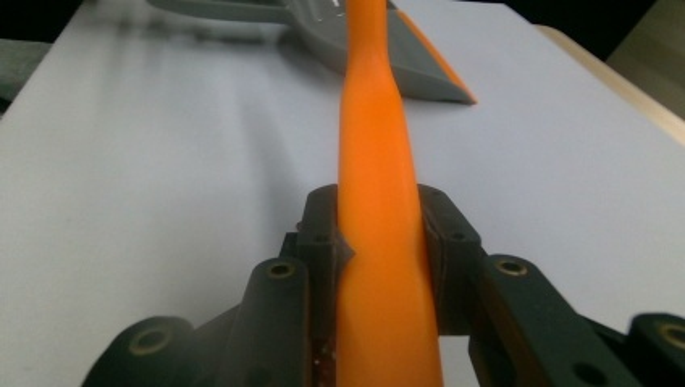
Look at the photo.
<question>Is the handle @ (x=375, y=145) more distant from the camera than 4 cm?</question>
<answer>Yes.</answer>
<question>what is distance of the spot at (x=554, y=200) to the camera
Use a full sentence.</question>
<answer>The estimated depth of the spot at (x=554, y=200) from the camera is 22.4 cm.</answer>
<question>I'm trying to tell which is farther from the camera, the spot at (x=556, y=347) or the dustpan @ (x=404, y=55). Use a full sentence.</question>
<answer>Between the dustpan @ (x=404, y=55) and the spot at (x=556, y=347), the one that lies farther from the camera is the dustpan @ (x=404, y=55).</answer>
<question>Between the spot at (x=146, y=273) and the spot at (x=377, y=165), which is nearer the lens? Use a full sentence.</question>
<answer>Of the two, the spot at (x=377, y=165) and the spot at (x=146, y=273), the one nearest the camera is the spot at (x=377, y=165).</answer>
